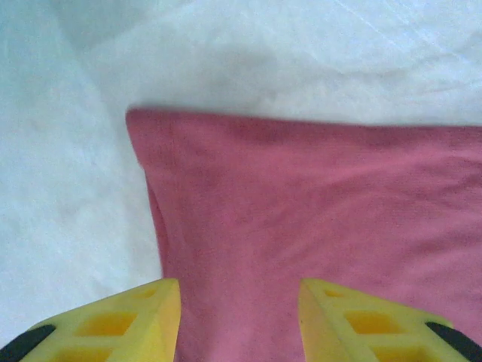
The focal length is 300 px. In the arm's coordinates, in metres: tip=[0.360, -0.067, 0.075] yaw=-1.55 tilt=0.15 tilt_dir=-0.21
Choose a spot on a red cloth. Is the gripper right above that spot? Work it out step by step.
Red cloth: pixel (263, 204)
Spot straight below the gripper: (234, 220)
Error right in the picture ≈ 0.014 m
Error up in the picture ≈ 0.009 m
Picture right, in the arm's axes = (cos(yaw), sin(yaw)) = (cos(-1.55), sin(-1.55)) = (0.021, -1.000)
Picture up, in the arm's axes = (-sin(yaw), cos(yaw)) = (1.000, 0.021)
Move = error right × picture right + error up × picture up = 0.014 × (0.021, -1.000) + 0.009 × (1.000, 0.021) = (0.009, -0.014) m
Target = tip + move = (0.360, -0.067) + (0.009, -0.014) = (0.369, -0.081) m
Distance to move = √(0.009² + (-0.014)²) = 0.017 m
Lined up (within 0.02 m)? 0.017 < 0.02, so yes
